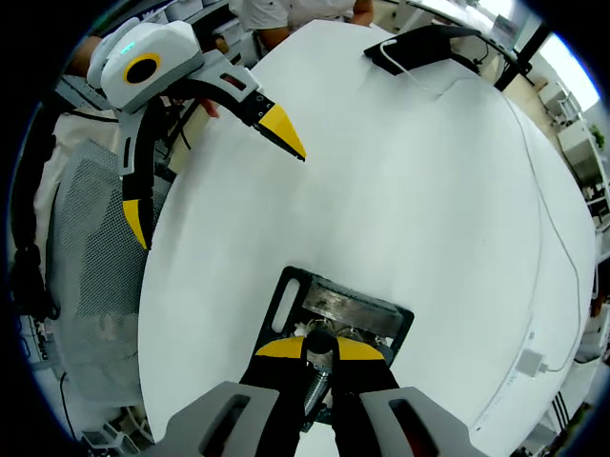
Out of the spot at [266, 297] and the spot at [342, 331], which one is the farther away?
the spot at [266, 297]

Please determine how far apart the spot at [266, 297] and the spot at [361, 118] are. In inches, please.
about 8.9 in

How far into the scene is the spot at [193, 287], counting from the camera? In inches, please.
about 7.5 in

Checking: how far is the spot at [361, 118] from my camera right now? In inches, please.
about 8.0 in

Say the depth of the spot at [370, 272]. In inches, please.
about 7.3 in

